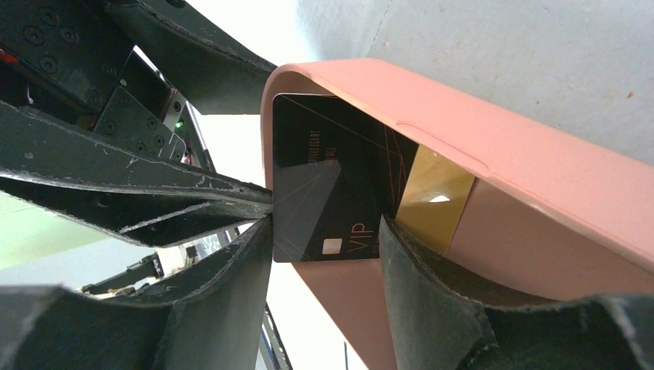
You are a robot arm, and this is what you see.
Right now, the black VIP credit card is 1.4 inches from the gripper tips.
